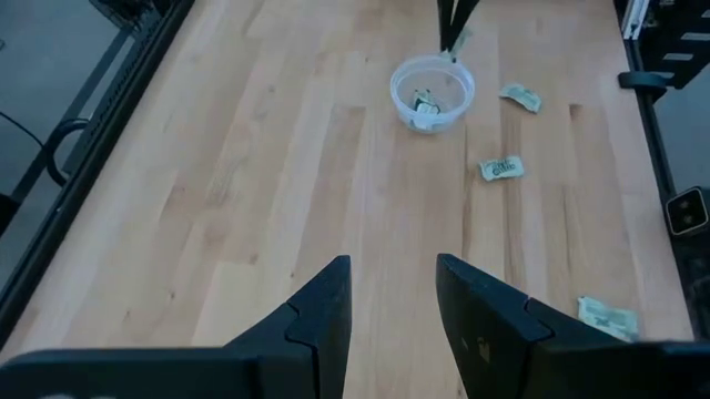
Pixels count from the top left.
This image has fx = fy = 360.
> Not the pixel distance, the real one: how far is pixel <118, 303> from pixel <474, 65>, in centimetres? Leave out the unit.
57.3
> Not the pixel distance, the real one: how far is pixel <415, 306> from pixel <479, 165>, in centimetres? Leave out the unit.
20.0
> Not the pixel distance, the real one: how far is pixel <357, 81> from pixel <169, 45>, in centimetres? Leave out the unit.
32.6
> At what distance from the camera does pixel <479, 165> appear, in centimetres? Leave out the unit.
46.1
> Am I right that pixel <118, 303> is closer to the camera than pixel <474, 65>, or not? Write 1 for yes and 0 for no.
1
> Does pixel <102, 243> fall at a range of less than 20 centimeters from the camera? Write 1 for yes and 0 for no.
0
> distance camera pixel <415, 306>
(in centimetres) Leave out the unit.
38.6
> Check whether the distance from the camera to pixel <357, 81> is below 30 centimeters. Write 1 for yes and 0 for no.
0
